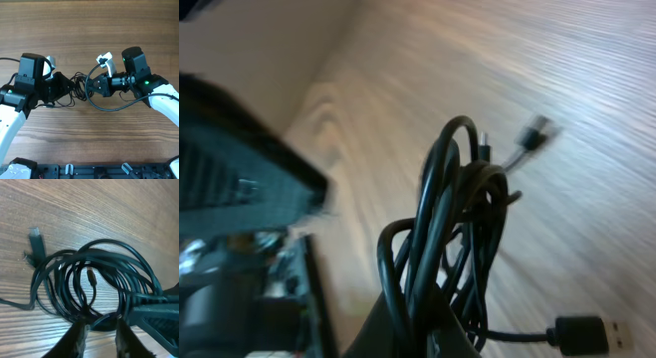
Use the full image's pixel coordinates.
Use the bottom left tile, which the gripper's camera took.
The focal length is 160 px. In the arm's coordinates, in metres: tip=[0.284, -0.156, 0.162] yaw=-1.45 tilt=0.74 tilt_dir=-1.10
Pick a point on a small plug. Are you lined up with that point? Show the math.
Small plug: pixel (35, 236)
Going straight down, the gripper lands at: (20, 270)
Error right in the picture ≈ 0.024 m
Error up in the picture ≈ 0.046 m
Picture right, in the arm's axes = (cos(yaw), sin(yaw)) = (cos(-1.45), sin(-1.45)) = (0.121, -0.993)
Picture up, in the arm's axes = (-sin(yaw), cos(yaw)) = (0.993, 0.121)
Move = error right × picture right + error up × picture up = 0.024 × (0.121, -0.993) + 0.046 × (0.993, 0.121) = (0.049, -0.018) m
New position = tip + move = (0.284, -0.156) + (0.049, -0.018) = (0.333, -0.174) m
Length of the move = √(0.049² + (-0.018)²) = 0.052 m
Lined up (within 0.02 m)? 0.052 ≥ 0.02, so no
